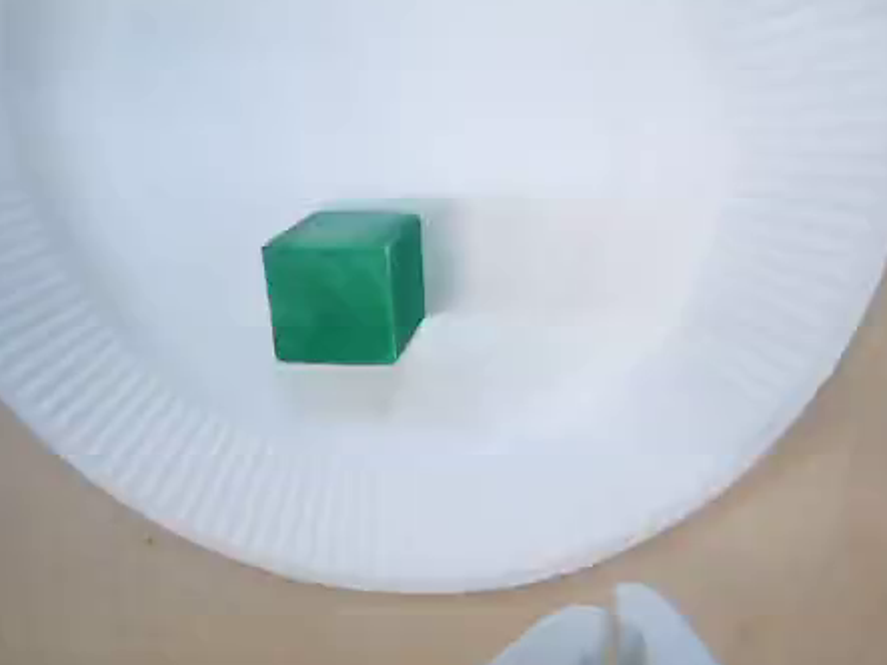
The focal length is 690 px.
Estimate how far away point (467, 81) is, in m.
0.130
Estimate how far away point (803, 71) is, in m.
0.123
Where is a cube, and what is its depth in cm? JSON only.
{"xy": [343, 289], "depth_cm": 12.3}
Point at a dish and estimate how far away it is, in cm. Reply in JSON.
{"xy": [697, 23], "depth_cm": 12.3}
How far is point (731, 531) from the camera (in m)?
0.161
